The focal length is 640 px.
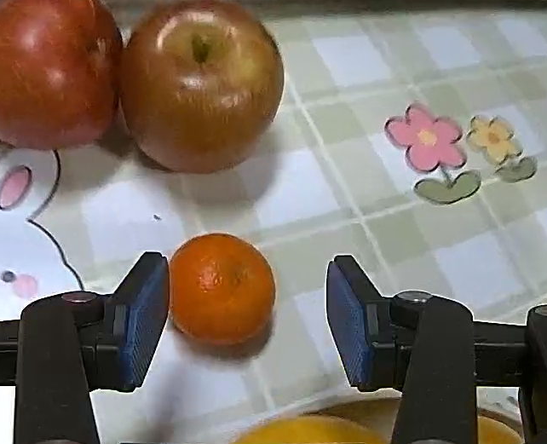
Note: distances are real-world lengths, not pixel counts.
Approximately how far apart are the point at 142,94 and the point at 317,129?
9.3 cm

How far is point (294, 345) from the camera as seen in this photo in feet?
0.722

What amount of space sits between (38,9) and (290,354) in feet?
0.478

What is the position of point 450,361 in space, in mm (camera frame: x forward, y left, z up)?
(85, -25, -20)

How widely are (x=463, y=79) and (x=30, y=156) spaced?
0.220 metres

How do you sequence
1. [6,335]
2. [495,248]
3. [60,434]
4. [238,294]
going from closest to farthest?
[60,434]
[6,335]
[238,294]
[495,248]

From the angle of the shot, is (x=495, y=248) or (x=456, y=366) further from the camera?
(x=495, y=248)

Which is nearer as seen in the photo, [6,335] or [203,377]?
[6,335]

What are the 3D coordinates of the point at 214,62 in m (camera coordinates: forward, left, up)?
(0.207, 0.020, 0.053)

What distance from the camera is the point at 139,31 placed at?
210 millimetres

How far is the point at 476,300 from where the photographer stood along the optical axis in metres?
0.249

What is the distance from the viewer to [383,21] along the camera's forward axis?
0.325 meters

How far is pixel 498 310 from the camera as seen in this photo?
25.0 cm

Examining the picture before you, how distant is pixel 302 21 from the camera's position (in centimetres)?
30.7

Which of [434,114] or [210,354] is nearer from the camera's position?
[210,354]

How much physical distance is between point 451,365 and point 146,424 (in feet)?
0.436

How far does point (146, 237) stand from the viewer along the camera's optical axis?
8.86 inches

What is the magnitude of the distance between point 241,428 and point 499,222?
15.0 cm

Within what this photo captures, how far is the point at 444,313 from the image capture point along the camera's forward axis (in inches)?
3.93

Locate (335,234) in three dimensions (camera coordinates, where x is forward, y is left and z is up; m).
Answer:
(0.249, -0.024, -0.005)

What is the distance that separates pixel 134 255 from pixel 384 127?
132mm

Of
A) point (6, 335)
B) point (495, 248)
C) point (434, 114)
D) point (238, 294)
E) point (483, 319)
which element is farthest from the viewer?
point (434, 114)

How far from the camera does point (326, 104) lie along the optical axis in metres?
0.283
